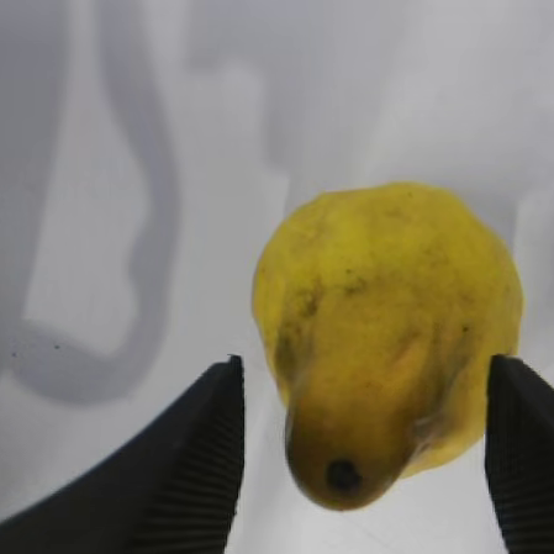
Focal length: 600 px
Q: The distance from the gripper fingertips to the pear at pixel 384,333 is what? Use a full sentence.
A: The pear at pixel 384,333 sits 1.5 cm from the gripper's fingertips.
